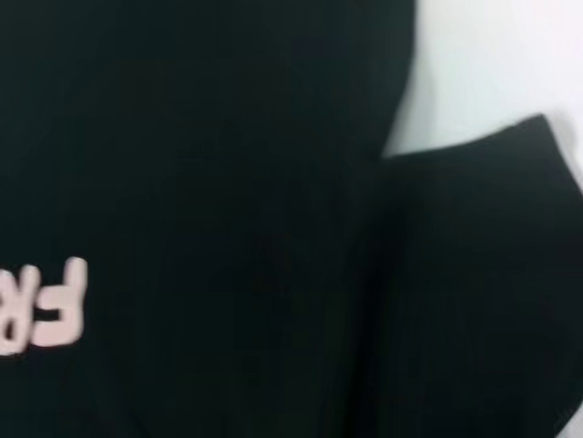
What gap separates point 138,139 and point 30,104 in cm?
11.0

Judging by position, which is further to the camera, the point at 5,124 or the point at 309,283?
the point at 5,124

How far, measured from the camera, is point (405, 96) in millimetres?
258

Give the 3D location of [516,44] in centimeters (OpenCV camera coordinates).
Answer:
(9.5, -7.6, 24.2)

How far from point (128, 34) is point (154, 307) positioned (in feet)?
0.606

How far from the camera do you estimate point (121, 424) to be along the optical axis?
26.6 centimetres

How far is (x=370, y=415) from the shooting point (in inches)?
8.57

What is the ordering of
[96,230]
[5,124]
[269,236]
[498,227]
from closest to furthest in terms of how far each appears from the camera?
1. [498,227]
2. [269,236]
3. [96,230]
4. [5,124]

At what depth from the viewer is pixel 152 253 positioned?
0.292 metres

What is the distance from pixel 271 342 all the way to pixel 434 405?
7.5 cm

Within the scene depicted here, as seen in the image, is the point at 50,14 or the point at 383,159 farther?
the point at 50,14

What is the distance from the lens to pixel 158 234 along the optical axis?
29.5 cm

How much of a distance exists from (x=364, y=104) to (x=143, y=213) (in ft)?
0.438

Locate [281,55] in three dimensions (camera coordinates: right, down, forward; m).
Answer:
(-0.008, -0.089, 0.298)

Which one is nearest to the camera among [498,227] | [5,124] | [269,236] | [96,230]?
[498,227]

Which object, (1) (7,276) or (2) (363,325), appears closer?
(2) (363,325)

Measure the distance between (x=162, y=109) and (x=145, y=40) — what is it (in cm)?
5.7

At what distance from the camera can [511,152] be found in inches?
8.96

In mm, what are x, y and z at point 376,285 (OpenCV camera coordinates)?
(34, 28, 234)

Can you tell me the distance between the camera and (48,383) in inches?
11.57

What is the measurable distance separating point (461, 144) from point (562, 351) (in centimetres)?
9.2

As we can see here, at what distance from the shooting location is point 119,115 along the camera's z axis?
338 millimetres

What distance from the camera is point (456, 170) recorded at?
0.235 metres
